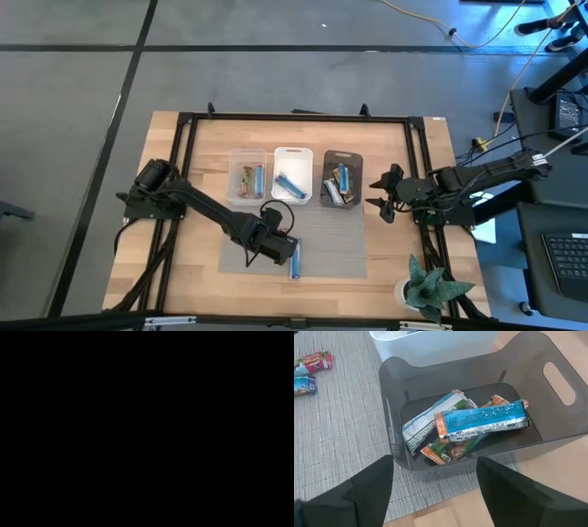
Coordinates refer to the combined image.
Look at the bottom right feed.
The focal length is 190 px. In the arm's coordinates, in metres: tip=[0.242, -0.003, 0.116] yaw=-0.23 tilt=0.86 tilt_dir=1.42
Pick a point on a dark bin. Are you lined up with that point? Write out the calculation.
Dark bin: pixel (558, 407)
Spot straight below the gripper: (437, 503)
Offset right in the picture: about 0.141 m
Offset up in the picture: about 0.095 m
Picture right, in the arm's axes = (cos(yaw), sin(yaw)) = (cos(-0.23), sin(-0.23)) = (0.974, -0.228)
Picture up, in the arm's axes = (-sin(yaw), cos(yaw)) = (0.228, 0.974)
Move = offset right * picture right + offset up * picture up = 0.141 * (0.974, -0.228) + 0.095 * (0.228, 0.974) = (0.159, 0.060) m
Target = tip + move = (0.242, -0.003) + (0.159, 0.060) = (0.401, 0.057) m
Length of the move = sqrt(0.159^2 + 0.060^2) = 0.170 m
Lined up (within 0.02 m)? 0.170 >= 0.02, so no
